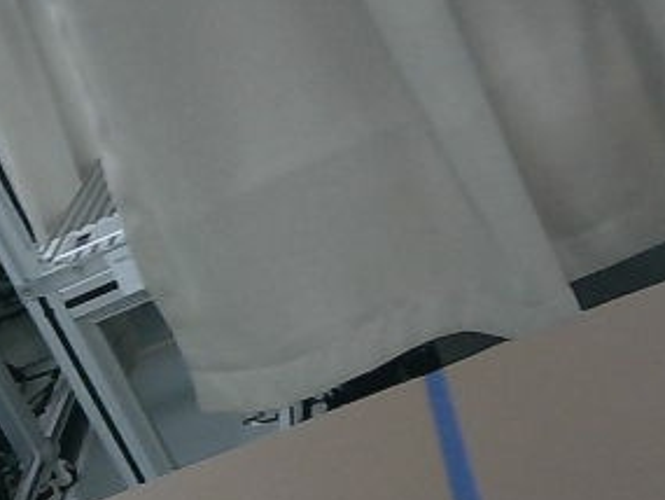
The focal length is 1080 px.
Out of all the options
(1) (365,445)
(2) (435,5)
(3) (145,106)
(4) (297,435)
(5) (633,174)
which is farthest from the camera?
(5) (633,174)

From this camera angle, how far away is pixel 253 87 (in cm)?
104.9

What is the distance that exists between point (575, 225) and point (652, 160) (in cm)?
9.9

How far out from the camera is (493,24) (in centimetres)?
104.4

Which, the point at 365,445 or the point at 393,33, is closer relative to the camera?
the point at 365,445

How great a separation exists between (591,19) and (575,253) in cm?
24.3

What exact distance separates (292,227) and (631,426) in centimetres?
68.0

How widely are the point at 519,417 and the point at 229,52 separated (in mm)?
650

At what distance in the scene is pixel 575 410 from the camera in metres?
0.457

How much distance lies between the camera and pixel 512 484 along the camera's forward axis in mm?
429

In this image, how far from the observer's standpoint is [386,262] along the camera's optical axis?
111.4 cm

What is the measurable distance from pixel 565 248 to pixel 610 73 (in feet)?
0.617

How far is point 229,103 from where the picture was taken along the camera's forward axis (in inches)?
41.39

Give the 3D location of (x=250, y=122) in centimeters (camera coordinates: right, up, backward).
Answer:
(-8.0, 12.5, -105.9)

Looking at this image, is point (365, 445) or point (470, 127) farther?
point (470, 127)

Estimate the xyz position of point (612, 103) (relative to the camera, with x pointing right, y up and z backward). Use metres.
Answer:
(0.272, 0.142, -1.073)

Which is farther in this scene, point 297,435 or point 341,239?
point 341,239

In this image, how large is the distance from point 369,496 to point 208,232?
64.5 cm

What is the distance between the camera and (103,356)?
1.169 metres

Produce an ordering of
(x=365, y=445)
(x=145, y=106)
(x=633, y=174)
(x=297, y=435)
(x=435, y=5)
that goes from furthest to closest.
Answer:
(x=633, y=174)
(x=145, y=106)
(x=435, y=5)
(x=297, y=435)
(x=365, y=445)

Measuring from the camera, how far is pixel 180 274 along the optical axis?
3.560 ft

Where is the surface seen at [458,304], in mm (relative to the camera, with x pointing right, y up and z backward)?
(129, -57, -1125)

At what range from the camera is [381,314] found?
113.2 cm
